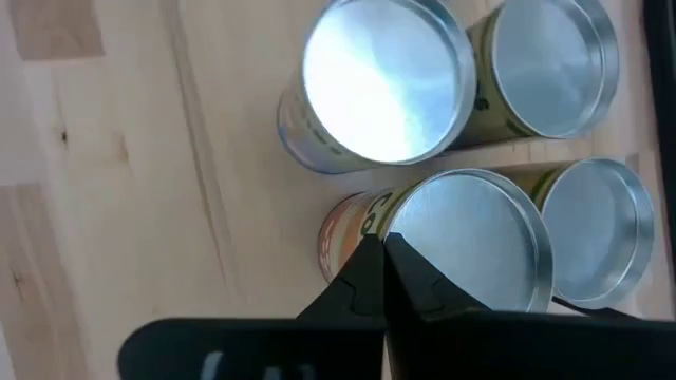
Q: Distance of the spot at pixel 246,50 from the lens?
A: 0.247 metres.
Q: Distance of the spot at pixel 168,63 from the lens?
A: 0.234 metres.
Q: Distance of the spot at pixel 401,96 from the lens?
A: 0.125 metres.
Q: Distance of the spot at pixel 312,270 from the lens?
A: 0.261 metres.
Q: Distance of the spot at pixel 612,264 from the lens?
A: 0.153 metres.
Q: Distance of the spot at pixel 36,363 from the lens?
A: 0.217 metres.
